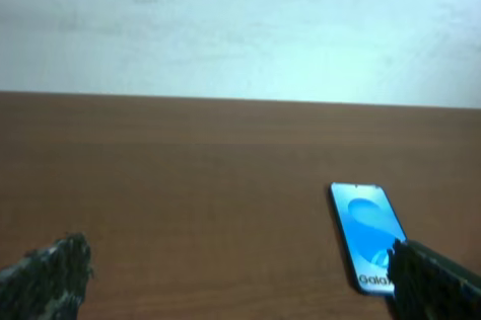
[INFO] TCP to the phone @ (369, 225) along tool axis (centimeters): 23.8
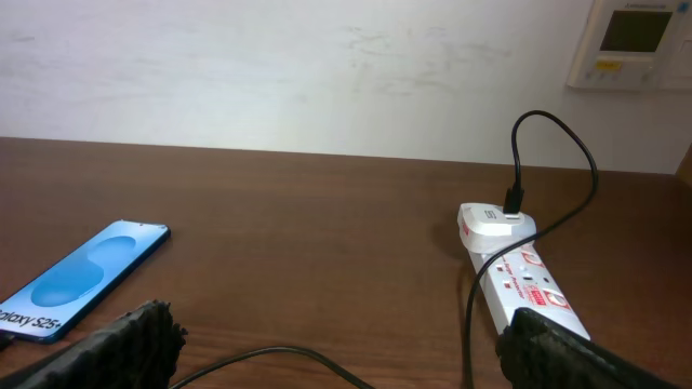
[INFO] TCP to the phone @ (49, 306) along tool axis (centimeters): 15.7
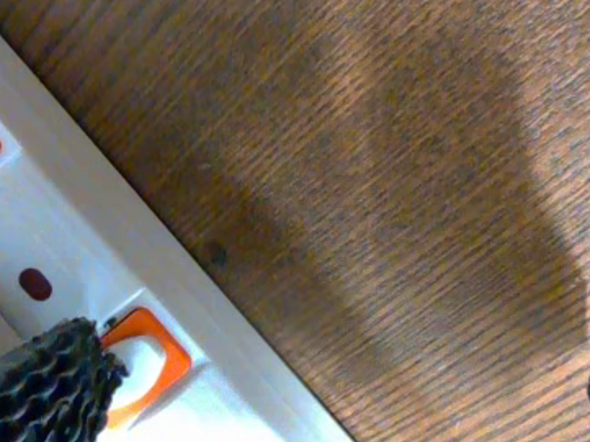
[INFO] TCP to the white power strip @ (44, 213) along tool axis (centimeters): 1.1
